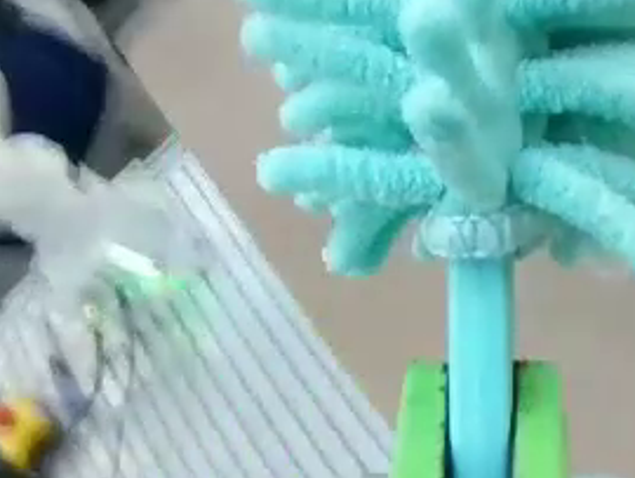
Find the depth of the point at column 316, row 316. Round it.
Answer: About 83 centimetres
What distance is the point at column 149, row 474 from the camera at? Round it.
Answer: About 102 centimetres
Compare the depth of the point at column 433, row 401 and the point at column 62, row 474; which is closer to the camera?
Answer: The point at column 433, row 401
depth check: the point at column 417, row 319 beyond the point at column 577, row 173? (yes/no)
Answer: Yes
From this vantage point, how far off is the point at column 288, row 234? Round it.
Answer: About 90 centimetres
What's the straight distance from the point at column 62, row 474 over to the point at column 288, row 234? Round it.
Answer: About 49 centimetres
